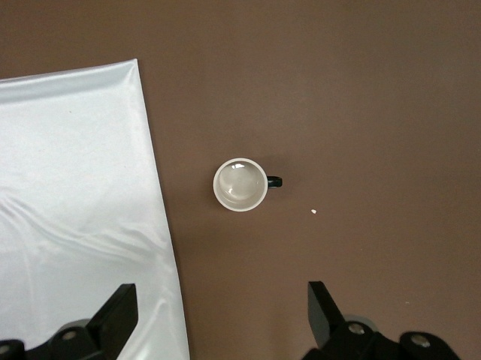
lateral gap to the cup: Right 1.3 centimetres.
TCP to the cup along tool axis: 43.2 centimetres.
